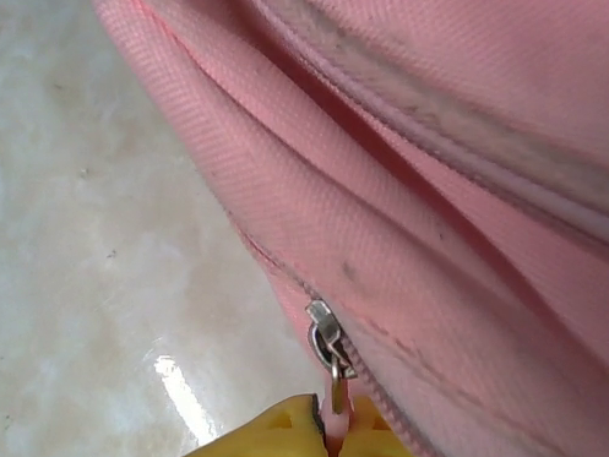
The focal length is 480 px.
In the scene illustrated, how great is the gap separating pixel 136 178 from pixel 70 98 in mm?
53

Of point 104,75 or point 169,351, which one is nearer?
point 169,351

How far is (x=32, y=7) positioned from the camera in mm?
225

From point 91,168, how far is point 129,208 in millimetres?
26

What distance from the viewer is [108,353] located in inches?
6.13

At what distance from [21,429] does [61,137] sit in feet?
0.348

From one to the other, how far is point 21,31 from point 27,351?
5.68 inches

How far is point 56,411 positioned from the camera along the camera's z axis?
153 mm

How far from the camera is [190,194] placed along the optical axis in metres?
0.169

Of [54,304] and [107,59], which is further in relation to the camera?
[107,59]

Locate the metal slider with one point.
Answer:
(330, 335)

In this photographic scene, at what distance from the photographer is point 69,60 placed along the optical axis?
0.207 metres

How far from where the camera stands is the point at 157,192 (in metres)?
0.173

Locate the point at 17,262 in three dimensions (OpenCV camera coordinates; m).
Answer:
(-0.102, 0.012, 0.177)

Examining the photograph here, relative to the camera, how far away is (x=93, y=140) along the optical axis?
18.9cm

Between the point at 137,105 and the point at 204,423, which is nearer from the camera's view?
the point at 204,423

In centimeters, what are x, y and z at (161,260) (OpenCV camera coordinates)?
(-4.8, 1.1, 16.3)

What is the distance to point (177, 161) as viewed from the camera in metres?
0.176
